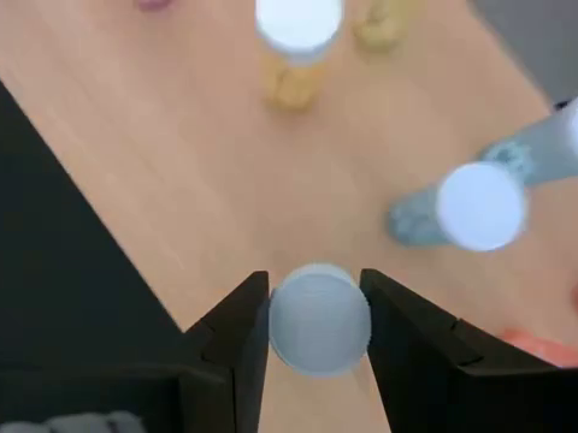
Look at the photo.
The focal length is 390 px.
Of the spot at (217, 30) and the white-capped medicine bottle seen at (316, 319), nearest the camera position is the white-capped medicine bottle seen at (316, 319).
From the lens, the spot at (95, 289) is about 17.3 centimetres away.
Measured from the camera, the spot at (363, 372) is 17.4 centimetres away.
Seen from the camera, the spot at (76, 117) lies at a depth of 17.8 centimetres.
